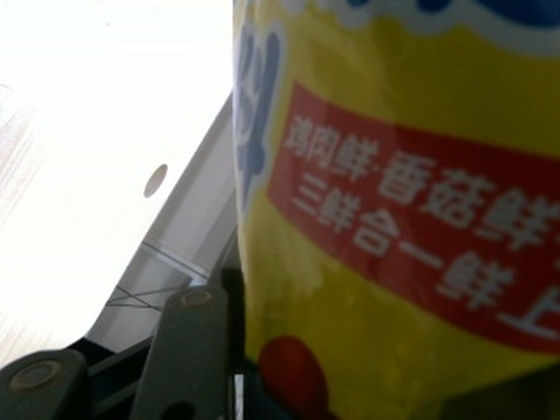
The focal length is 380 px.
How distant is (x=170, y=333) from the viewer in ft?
0.24

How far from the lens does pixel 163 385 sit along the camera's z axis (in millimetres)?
62

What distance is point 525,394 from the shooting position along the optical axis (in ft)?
0.17

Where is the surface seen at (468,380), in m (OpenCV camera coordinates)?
(0.028, 0.025, 0.053)

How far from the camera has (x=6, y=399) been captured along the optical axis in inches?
2.39

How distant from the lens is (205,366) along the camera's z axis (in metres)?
0.07

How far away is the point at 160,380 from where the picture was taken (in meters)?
0.06

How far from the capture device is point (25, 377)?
0.07 metres

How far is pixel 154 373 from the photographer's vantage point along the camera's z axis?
6.4cm

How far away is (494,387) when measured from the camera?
53 mm
